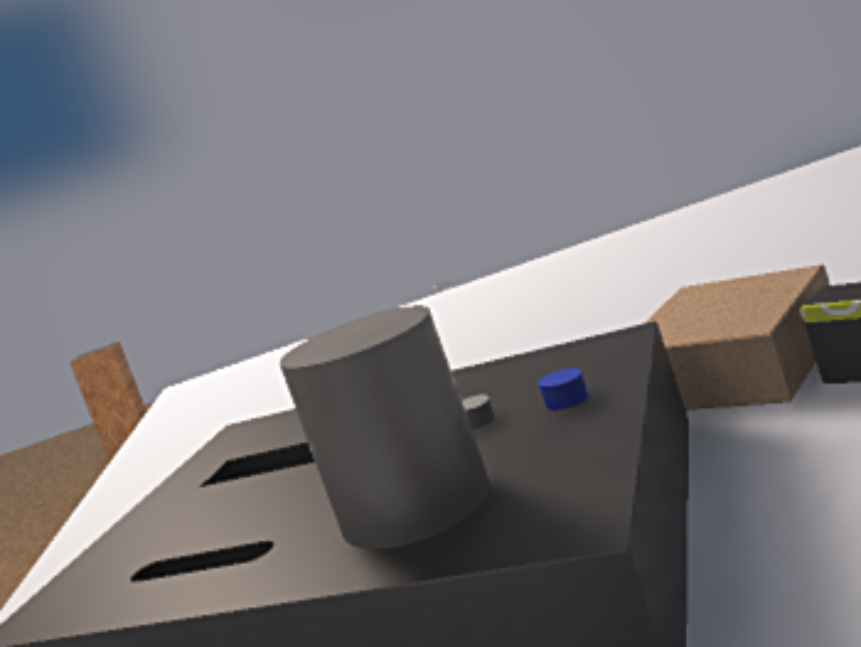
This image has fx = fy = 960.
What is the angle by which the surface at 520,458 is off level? Around 0 deg
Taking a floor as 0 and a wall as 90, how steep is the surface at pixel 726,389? Around 90 deg
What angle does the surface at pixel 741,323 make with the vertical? Around 90 deg
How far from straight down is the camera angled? Around 78 deg
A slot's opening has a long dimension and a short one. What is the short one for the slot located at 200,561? Around 1.3 centimeters
